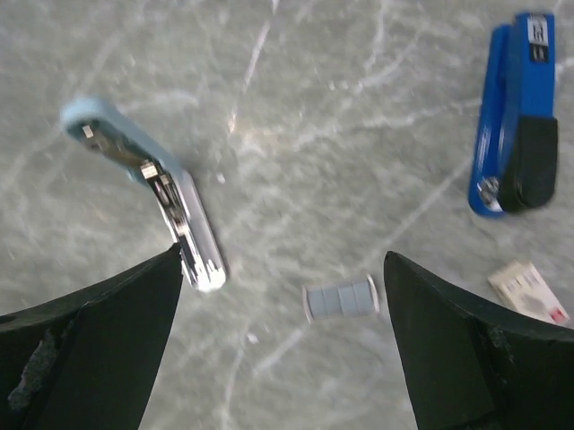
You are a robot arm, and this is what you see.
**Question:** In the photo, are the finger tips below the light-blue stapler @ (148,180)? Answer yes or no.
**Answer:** yes

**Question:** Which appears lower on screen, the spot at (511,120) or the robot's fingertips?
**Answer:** the robot's fingertips

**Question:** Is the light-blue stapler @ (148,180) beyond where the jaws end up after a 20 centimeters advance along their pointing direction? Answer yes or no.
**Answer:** no

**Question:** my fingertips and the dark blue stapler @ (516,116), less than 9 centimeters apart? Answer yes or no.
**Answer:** no

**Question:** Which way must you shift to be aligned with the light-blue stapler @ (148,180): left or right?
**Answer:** left

